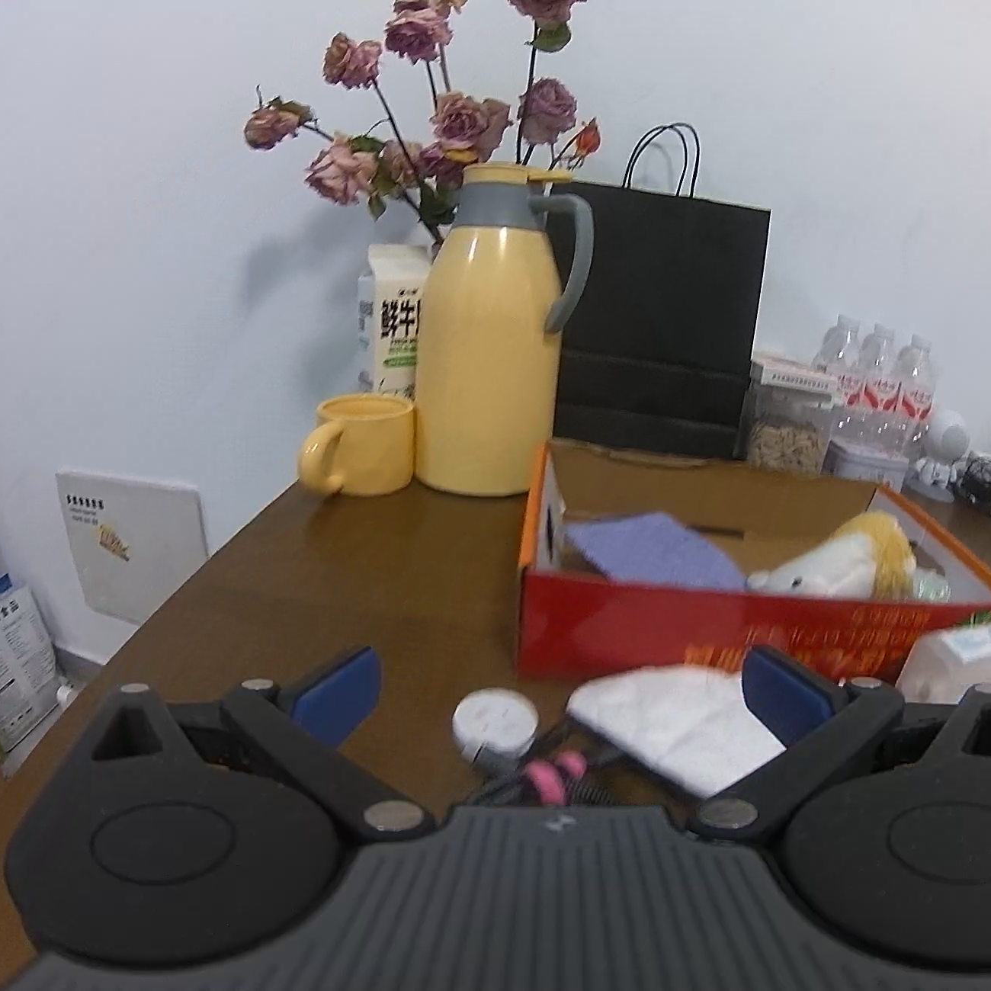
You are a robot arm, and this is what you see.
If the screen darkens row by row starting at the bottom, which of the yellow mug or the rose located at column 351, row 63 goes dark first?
the yellow mug

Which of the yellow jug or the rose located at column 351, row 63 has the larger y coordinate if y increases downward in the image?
the yellow jug

